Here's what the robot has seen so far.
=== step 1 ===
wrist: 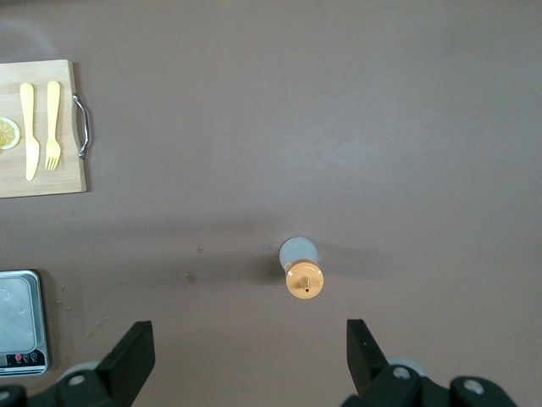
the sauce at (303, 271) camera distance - 46.1 centimeters
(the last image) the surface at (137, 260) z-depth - 62.6 centimeters
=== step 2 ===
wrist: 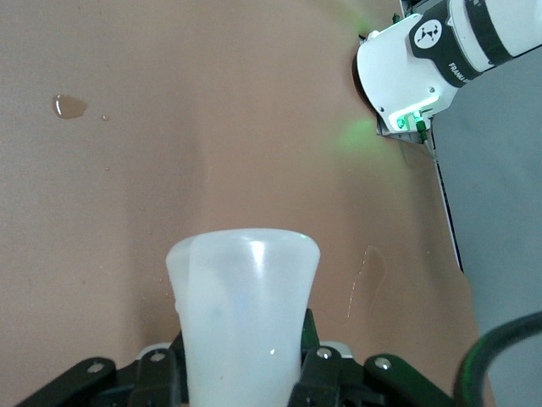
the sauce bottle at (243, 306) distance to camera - 11.6 centimeters
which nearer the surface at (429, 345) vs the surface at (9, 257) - The surface at (9, 257)
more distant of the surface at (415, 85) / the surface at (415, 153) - The surface at (415, 153)
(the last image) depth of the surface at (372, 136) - 53.0 centimeters
